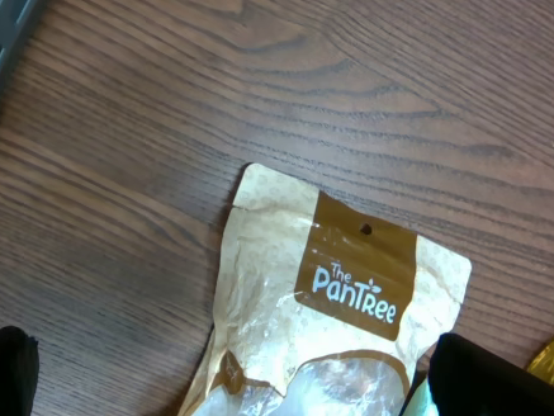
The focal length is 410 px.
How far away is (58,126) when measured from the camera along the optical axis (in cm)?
21.2

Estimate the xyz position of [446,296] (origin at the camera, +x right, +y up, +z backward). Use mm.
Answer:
(99, -52, -256)

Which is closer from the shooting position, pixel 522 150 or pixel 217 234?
pixel 217 234

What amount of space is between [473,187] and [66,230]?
0.795ft

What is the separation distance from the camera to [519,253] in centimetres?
27.7

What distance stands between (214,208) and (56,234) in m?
0.09

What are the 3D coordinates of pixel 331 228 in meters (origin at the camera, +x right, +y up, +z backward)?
(0.028, -0.011, -0.227)

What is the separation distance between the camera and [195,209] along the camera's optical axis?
231 mm

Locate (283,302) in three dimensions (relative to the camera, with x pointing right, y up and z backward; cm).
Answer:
(0.3, -4.8, -21.2)

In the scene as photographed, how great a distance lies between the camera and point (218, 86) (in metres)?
0.23

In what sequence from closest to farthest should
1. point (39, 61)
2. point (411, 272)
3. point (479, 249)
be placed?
point (39, 61)
point (411, 272)
point (479, 249)

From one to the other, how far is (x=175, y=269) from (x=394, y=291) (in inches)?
4.80

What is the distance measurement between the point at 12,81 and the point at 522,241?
317 millimetres

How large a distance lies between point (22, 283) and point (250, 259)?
0.423 feet

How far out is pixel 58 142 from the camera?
0.696ft

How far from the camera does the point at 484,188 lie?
26.8 cm

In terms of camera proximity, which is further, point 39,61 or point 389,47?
point 389,47

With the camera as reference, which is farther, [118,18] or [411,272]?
[411,272]

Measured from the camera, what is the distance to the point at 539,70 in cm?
26.9

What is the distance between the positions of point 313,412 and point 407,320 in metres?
0.07

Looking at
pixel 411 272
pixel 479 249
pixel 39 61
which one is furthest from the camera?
pixel 479 249

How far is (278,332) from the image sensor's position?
0.21 m

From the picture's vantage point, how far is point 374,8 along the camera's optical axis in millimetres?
244
